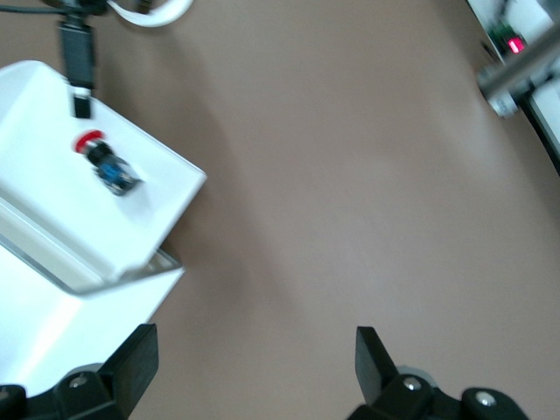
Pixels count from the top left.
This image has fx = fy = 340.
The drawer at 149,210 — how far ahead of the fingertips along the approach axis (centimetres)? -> 25.8 centimetres
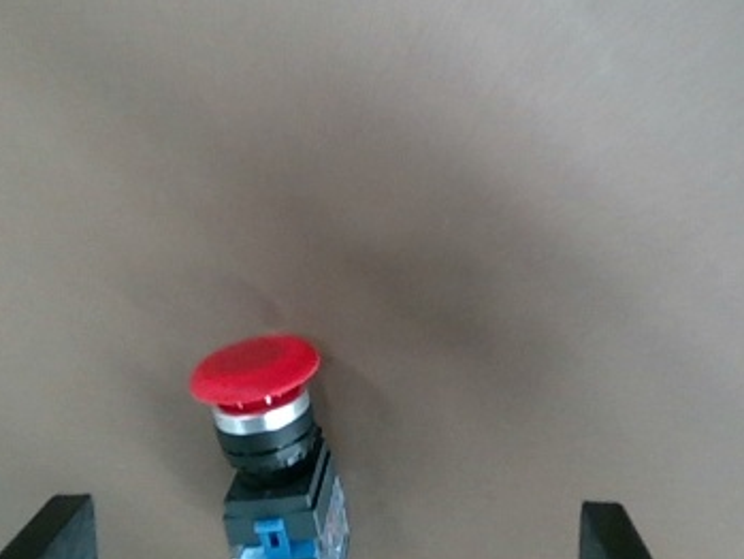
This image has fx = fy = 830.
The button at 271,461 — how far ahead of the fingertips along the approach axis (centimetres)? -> 7.1 centimetres
